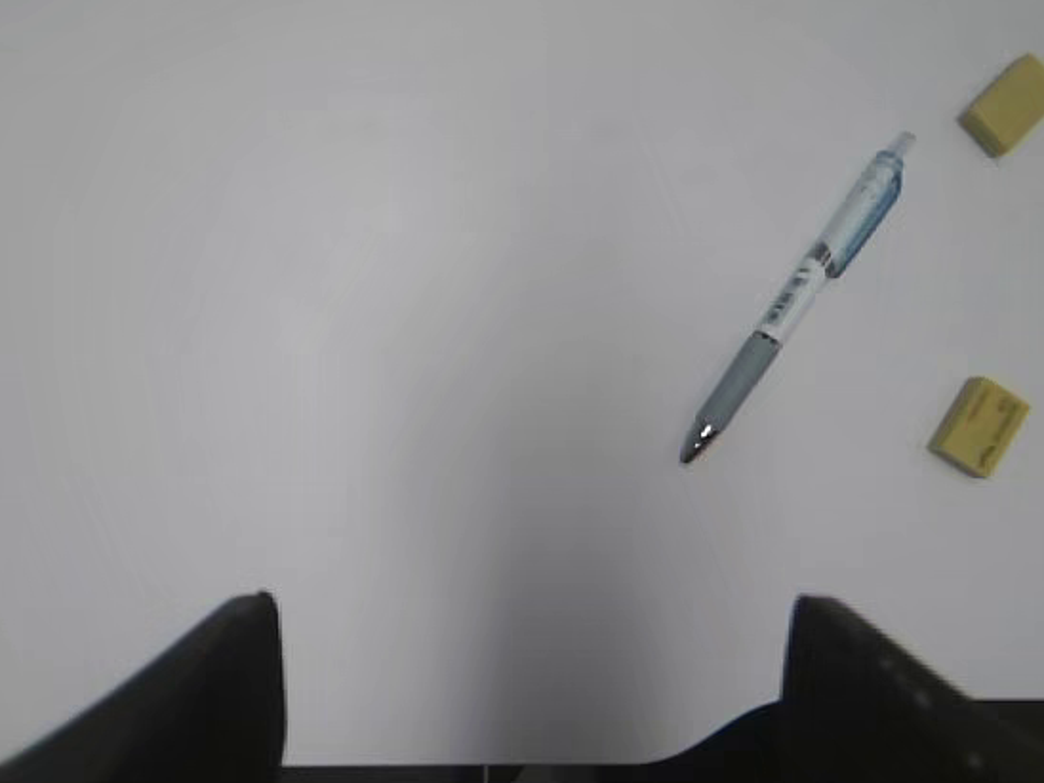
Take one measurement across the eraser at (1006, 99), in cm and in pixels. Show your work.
True size ≈ 2.2 cm
Edges: (991, 84), (1033, 126)
Size in pixels = √((1033 - 991)² + (126 - 84)²) = 59 px
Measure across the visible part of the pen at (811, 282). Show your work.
True size ≈ 14.8 cm
Edges: (685, 461), (914, 137)
Size in pixels = √((914 - 685)² + (461 - 137)²) = 397 px
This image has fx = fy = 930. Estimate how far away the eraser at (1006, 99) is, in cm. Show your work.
Depth = focal length × true size / size in pixels = 930 × 2.2 / 59 = 34.7 cm
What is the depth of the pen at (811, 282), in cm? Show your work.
Depth = focal length × true size / size in pixels = 930 × 14.8 / 397 = 34.7 cm
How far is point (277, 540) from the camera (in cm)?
34.4
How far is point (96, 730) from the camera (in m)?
0.09
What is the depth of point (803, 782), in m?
0.11
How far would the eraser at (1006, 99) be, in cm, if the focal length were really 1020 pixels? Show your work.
Depth = focal length × true size / size in pixels = 1020 × 2.2 / 59 = 38.0 cm
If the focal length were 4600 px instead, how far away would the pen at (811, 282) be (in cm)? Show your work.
Depth = focal length × true size / size in pixels = 4600 × 14.8 / 397 = 171.5 cm
